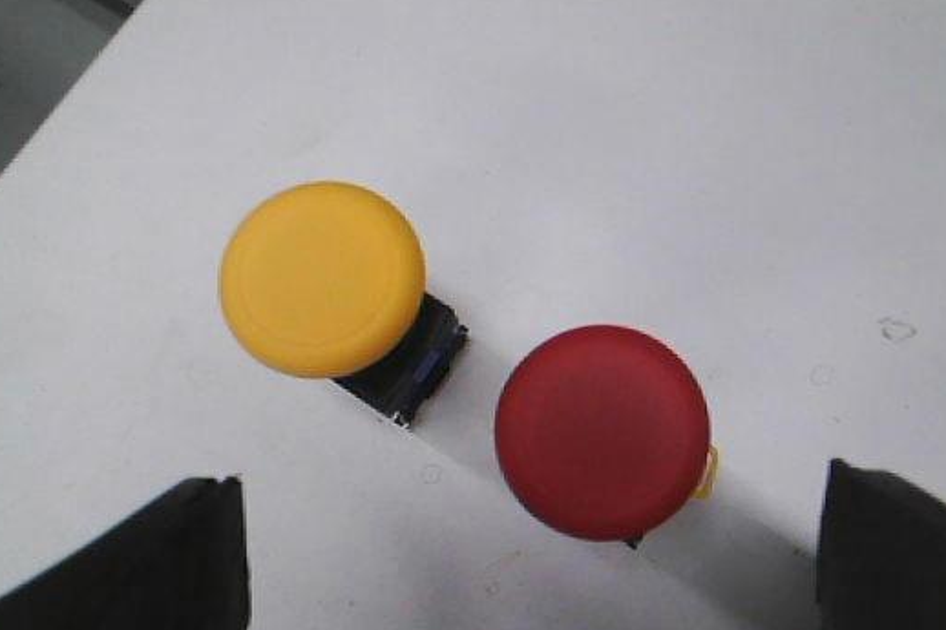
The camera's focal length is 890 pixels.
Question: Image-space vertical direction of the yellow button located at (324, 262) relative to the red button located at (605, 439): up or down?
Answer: Up

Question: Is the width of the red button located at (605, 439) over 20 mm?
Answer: Yes

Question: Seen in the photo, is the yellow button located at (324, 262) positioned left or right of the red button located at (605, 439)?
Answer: Left

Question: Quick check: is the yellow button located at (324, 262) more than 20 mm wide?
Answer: Yes

